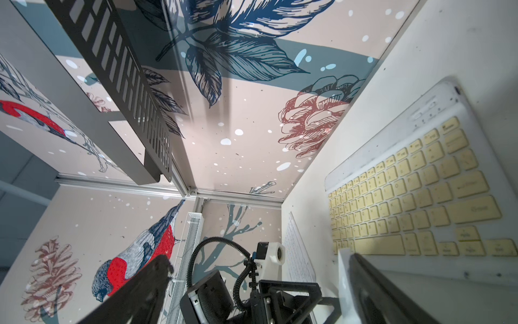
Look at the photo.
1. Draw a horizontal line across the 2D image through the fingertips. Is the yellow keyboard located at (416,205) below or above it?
Above.
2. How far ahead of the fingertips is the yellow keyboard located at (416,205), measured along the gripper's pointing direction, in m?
Around 0.079m.
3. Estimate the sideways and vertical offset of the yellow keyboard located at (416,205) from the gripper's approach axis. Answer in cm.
Right 15.3cm and down 2.8cm.
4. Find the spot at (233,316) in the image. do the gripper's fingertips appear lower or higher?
Higher.
